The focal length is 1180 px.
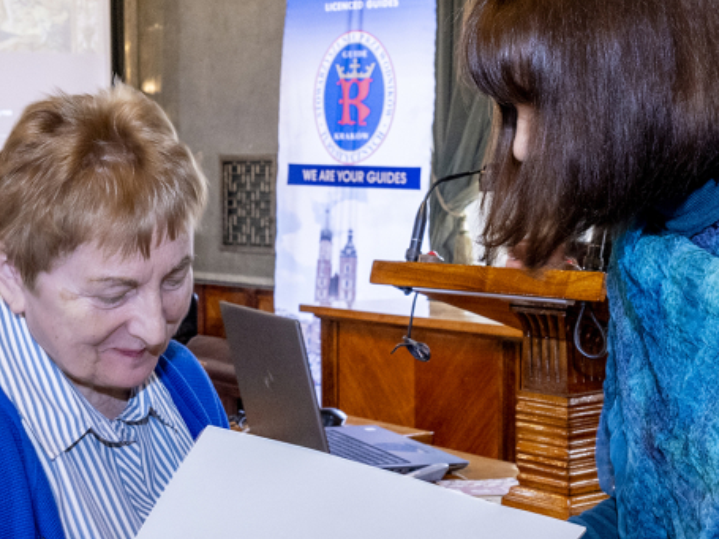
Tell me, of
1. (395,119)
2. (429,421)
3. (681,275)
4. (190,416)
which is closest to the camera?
(681,275)

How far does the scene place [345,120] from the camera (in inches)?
232

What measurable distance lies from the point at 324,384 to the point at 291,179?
1.96 m

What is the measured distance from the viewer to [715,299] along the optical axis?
0.87 metres

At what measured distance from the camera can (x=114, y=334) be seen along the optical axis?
1241 mm

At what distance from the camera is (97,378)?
1.25 m

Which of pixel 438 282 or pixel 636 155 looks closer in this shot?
pixel 636 155

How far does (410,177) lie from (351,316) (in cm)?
136

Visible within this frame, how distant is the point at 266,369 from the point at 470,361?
78.7 inches

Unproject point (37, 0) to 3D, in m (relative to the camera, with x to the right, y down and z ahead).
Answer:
(-1.86, -1.54, 7.02)

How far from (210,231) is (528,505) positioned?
20.5ft

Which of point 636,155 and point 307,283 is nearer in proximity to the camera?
point 636,155

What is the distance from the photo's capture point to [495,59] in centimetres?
98

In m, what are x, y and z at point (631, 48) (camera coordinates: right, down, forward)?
(0.21, -0.17, 0.92)

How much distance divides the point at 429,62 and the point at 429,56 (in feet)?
0.09

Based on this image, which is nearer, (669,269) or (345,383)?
(669,269)

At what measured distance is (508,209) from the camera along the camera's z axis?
40.8 inches

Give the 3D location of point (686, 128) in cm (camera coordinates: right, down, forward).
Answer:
(26, -11, 92)

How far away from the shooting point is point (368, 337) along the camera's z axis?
4.35m

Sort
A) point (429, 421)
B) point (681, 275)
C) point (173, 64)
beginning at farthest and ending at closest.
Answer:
point (173, 64) → point (429, 421) → point (681, 275)

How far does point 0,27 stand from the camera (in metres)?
6.95

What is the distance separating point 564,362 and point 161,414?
0.77 meters

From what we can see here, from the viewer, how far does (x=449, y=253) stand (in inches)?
228
